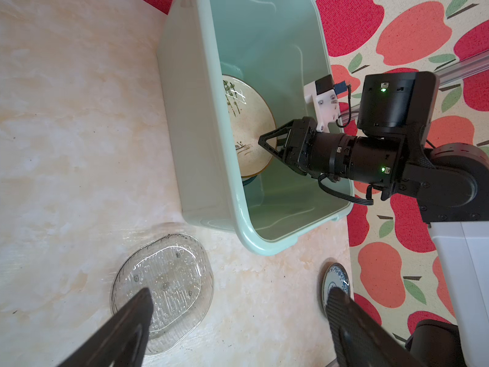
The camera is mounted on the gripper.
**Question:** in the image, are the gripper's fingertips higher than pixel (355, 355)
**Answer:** yes

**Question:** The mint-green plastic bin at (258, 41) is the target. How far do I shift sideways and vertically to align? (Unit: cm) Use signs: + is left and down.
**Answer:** -4.2, -13.5

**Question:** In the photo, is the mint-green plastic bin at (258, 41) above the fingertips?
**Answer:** yes

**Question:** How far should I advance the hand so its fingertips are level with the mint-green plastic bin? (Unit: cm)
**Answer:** 42.4

